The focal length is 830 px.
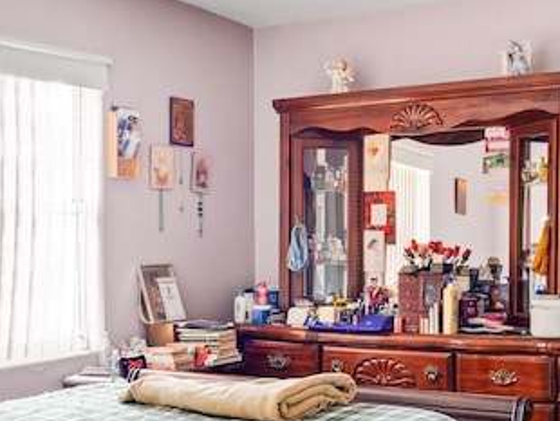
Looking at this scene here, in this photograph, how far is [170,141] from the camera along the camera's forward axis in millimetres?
4427

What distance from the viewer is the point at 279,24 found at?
495cm

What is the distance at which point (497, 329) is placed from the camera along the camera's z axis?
3.79 meters

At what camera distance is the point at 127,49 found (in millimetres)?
4234

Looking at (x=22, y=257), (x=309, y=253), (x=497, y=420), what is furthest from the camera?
(x=309, y=253)

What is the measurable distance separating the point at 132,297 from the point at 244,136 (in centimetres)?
126

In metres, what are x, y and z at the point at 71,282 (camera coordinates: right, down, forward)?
(-0.95, 0.34, 3.91)

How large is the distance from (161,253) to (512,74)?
1.98 metres

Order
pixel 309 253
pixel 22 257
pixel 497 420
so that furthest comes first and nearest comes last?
1. pixel 309 253
2. pixel 22 257
3. pixel 497 420

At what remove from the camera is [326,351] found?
409 cm

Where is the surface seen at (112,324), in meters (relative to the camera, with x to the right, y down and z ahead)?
(-0.80, 0.55, 4.09)

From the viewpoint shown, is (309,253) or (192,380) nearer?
(192,380)

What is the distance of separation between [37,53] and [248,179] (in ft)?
5.05

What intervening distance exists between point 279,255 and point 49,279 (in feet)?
4.39

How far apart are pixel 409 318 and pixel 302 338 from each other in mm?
563

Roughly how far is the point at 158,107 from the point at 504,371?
2186 millimetres

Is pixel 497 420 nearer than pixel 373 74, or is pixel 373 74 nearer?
pixel 497 420

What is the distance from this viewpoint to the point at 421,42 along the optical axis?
4445 mm

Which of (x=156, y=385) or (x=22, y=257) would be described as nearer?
(x=156, y=385)

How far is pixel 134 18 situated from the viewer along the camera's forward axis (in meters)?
4.28

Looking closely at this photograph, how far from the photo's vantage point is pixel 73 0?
398cm

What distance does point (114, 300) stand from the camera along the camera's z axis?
13.4 ft

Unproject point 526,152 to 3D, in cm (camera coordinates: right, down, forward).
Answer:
(120, -28, 396)
